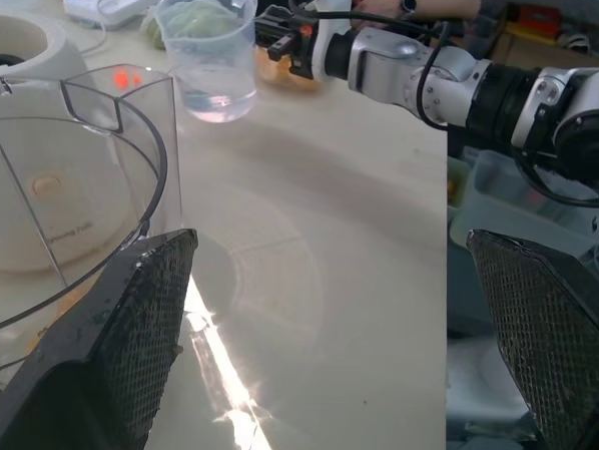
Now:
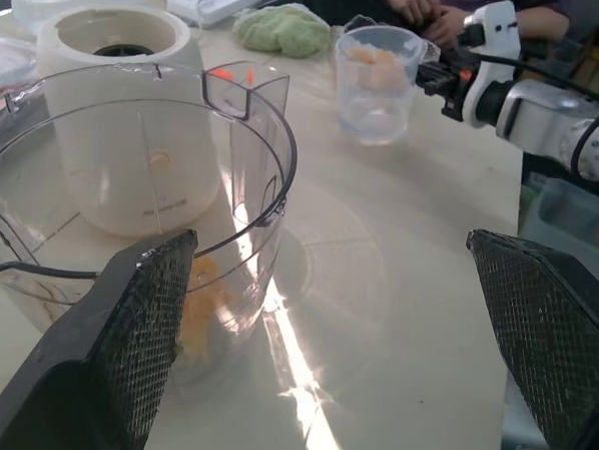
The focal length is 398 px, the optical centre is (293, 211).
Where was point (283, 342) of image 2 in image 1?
[215, 362]
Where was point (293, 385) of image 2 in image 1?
[229, 407]
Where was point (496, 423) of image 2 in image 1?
[440, 410]
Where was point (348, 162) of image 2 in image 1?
[273, 159]
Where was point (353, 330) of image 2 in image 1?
[288, 337]
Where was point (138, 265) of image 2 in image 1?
on the gripper
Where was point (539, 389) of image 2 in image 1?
on the gripper
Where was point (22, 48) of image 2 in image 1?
out of view
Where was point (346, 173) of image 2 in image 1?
[271, 171]
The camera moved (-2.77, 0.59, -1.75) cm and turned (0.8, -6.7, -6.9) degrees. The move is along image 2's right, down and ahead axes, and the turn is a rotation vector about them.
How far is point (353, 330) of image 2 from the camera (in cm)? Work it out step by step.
Match in image 1: (288, 337)
Lens distortion: small
With the camera's turn undone = (288, 337) rotated by (-0.8, 6.7, 6.9) degrees = (319, 345)
Disparity in x = 319 - 353 = -34 px
Pixels from centre = 319 - 293 = 26 px
Depth = (focal length * move right - pixels from centre * move ahead) / disparity = (398 * (-2.77) - 26 * (-1.75)) / (-34) = (-1102.46 - (-45.5)) / (-34) = -1056.96 / (-34) = 31.1 cm
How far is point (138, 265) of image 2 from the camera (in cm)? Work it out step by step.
Match in image 1: it moves with the camera, so can't triangulate
Depth by eye ~ 7.4 cm
